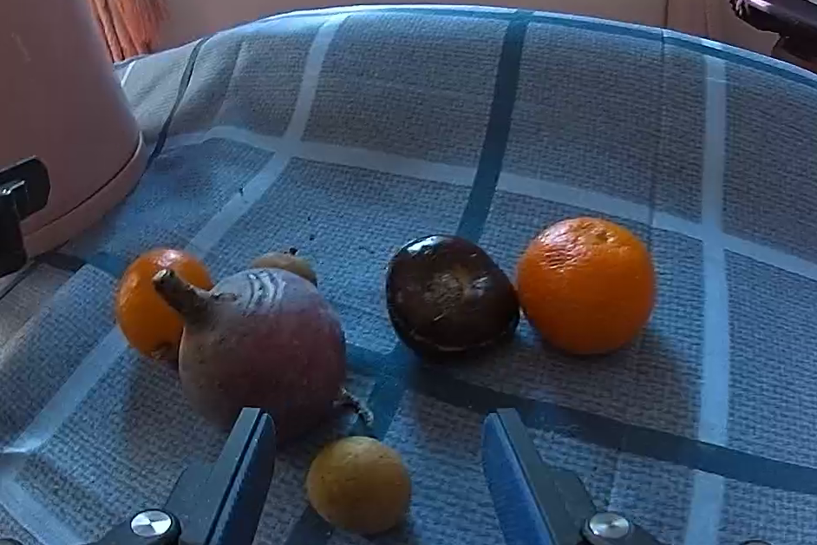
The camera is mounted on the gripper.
How far do you reckon the small orange fruit at x=587, y=286 is from the yellowish round fruit at x=356, y=482? I need it in millimetres. Return JSON.

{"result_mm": 88}

Estimate the camera's range to the yellowish round fruit at x=356, y=482. I need it in millimetres. Return JSON.

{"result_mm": 123}

In the real world, how wide is the yellowish round fruit at x=356, y=482? I need it in millimetres. Return JSON.

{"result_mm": 26}

How far does the camera sit from the small orange fruit at x=587, y=286? I need it in millimetres. Return JSON.

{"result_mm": 151}

